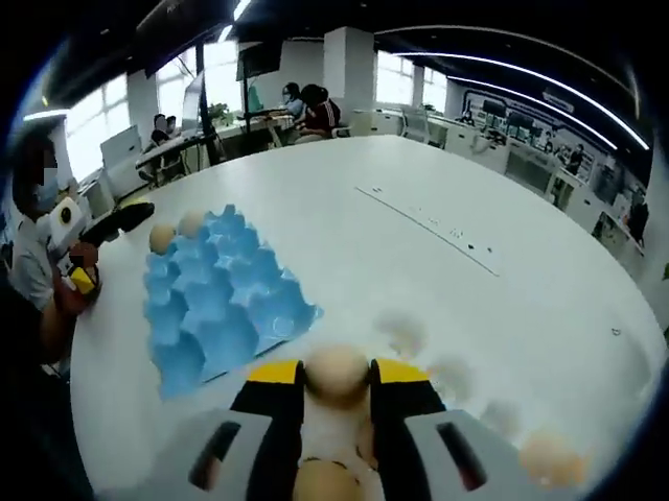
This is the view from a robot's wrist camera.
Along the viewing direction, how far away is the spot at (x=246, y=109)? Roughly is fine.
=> 145 centimetres
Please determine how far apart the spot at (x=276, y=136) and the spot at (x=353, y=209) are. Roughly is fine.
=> 207 centimetres
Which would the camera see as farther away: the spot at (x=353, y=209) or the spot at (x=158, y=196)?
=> the spot at (x=158, y=196)
